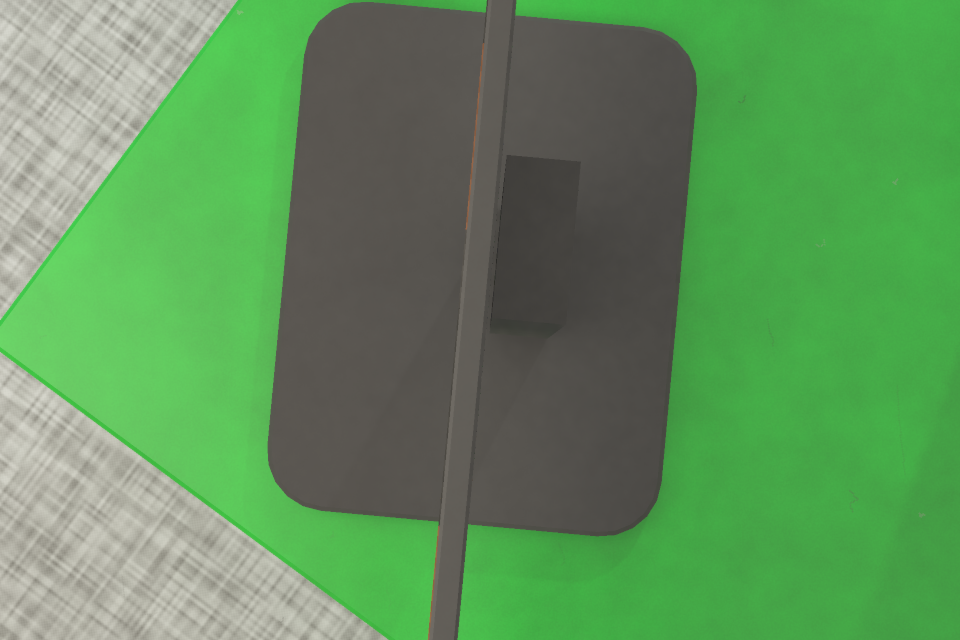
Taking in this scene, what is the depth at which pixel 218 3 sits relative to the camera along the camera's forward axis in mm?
1872

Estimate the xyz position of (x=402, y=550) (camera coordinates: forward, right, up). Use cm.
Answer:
(124.4, -3.3, -10.0)

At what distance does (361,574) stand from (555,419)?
4.23 inches

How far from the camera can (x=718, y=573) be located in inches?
48.96

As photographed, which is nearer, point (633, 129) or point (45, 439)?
point (633, 129)

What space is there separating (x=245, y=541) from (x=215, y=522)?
0.075 feet

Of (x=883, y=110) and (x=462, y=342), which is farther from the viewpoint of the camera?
(x=883, y=110)

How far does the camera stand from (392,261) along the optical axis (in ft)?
4.06

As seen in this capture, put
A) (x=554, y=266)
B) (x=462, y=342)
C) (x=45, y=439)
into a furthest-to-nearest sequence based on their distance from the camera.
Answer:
(x=45, y=439) → (x=554, y=266) → (x=462, y=342)

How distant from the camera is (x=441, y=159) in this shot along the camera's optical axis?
1.24m

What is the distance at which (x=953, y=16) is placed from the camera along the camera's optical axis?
124.9 centimetres

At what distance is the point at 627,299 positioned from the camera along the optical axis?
123.6 centimetres

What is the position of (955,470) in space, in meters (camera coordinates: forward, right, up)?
(1.245, 0.205, -0.065)

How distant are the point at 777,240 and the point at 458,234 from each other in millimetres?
138

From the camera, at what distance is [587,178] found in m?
1.24

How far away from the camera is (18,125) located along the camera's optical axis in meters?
1.87

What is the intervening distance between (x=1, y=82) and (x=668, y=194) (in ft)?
2.47
